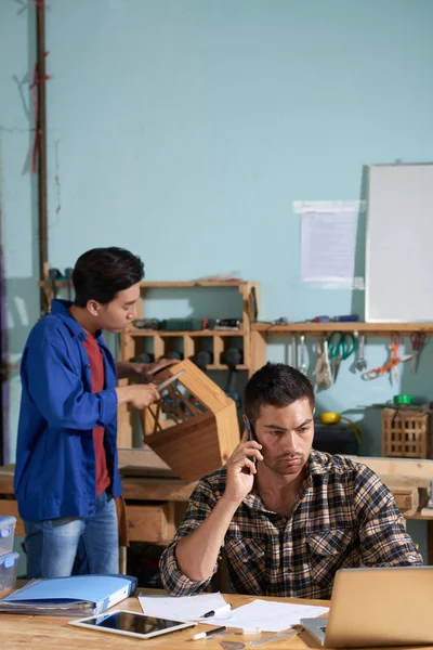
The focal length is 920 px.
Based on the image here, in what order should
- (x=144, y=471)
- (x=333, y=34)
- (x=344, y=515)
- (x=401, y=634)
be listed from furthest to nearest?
(x=333, y=34) > (x=144, y=471) > (x=344, y=515) > (x=401, y=634)

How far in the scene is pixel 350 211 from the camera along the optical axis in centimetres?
484

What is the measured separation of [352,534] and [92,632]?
722mm

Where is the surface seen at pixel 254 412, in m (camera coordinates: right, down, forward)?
(0.10, 0.23, 2.47)

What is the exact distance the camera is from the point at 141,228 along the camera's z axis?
5.13 metres

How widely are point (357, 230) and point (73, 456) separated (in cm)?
238

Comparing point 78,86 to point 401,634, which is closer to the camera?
point 401,634

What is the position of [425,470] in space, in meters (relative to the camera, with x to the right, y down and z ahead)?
(0.88, 0.61, 3.88)

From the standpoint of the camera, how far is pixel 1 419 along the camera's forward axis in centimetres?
527

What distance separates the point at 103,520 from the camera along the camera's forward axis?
3.11 meters

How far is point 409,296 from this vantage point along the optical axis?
4.76 metres

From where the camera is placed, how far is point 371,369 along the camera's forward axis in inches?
190

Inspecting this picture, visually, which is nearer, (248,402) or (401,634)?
(401,634)

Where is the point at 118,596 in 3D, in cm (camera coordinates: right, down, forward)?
(-24, 66, 225)

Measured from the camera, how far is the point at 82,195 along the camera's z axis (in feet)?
17.0

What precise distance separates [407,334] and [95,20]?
245 cm

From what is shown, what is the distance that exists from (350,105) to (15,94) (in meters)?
1.91

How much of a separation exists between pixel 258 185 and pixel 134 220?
0.72 metres

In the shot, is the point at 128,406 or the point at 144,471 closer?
the point at 144,471

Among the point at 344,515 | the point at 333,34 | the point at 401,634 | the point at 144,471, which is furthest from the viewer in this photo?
the point at 333,34

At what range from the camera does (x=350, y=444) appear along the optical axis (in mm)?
4617

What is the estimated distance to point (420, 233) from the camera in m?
4.75

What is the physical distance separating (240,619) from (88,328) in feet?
4.46
